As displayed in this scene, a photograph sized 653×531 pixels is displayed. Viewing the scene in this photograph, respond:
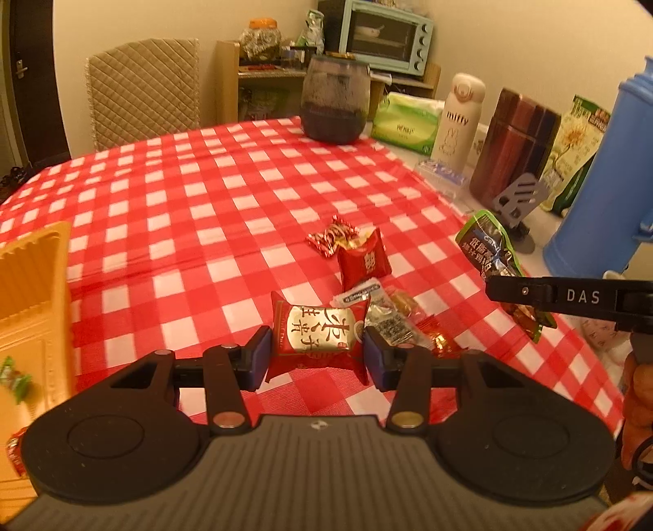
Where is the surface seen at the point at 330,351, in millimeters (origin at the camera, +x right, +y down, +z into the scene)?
(6, 45, 140)

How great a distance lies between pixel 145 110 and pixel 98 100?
0.197m

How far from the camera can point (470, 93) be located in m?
0.401

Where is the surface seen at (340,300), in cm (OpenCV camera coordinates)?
(1.9, 3.6, 25.2)

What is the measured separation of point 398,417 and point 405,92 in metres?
1.461

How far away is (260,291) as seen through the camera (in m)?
0.269

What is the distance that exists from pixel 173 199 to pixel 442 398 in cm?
37.4

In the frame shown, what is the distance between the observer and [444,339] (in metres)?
0.232

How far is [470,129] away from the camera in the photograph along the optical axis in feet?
1.464

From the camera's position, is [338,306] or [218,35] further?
[218,35]

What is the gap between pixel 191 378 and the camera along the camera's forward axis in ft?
0.289

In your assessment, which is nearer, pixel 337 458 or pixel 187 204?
pixel 337 458

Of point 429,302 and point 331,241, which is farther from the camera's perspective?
point 331,241

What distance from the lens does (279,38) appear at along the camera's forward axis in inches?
38.59

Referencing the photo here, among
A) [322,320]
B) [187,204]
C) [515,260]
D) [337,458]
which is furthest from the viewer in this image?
[187,204]

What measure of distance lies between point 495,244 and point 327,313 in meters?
0.157

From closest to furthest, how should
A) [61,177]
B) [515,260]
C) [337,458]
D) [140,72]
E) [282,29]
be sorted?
1. [337,458]
2. [515,260]
3. [61,177]
4. [140,72]
5. [282,29]

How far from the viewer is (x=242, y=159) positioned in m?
0.455

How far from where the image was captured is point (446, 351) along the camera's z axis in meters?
0.224

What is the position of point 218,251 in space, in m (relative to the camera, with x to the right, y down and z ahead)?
(-0.101, -0.006, 0.299)

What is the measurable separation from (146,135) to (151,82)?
0.205m

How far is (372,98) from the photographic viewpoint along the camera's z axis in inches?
44.87

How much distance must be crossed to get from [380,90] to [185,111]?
30.69 inches
